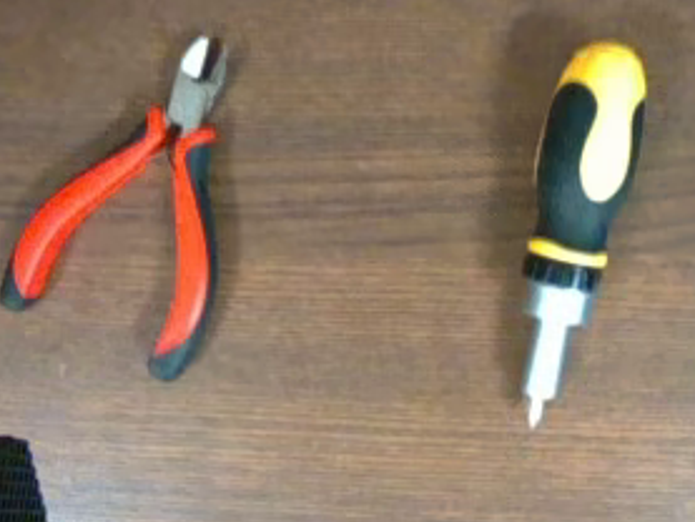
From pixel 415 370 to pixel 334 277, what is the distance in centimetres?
4.0

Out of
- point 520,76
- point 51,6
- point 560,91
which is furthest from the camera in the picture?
point 51,6

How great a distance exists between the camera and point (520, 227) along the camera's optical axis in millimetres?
263

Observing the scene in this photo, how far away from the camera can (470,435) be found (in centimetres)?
26.8

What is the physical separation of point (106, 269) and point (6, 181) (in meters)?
0.046

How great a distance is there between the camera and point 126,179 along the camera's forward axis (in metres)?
0.273

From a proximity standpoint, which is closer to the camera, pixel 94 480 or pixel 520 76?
pixel 520 76

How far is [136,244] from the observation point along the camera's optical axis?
0.282 m

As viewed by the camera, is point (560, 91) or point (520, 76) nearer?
point (560, 91)

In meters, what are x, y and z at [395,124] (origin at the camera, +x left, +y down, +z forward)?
(-0.016, -0.045, 0.268)

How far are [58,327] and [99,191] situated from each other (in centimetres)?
5.0

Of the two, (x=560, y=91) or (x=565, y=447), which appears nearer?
(x=560, y=91)

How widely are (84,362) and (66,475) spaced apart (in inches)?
1.49

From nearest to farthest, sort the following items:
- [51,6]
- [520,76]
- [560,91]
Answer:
[560,91] → [520,76] → [51,6]

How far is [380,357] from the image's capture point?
0.891 feet

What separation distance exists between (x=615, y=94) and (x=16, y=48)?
201mm

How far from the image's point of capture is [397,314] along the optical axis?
27.0cm

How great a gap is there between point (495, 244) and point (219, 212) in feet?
0.303

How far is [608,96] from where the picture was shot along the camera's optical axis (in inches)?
9.02

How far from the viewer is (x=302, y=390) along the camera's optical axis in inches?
10.85

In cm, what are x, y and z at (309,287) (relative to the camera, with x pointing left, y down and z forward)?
(1.2, 0.8, 27.4)

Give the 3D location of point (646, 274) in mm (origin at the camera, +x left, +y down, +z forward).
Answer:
(-97, 5, 258)

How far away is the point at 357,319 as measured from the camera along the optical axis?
0.272 metres
